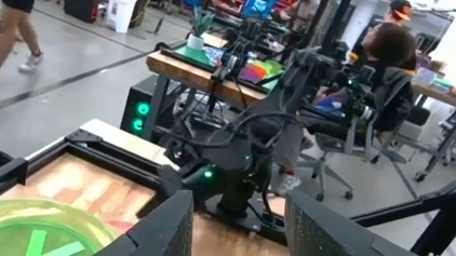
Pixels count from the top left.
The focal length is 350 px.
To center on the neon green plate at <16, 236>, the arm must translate left.
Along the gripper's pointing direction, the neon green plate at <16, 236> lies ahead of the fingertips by 17 cm.
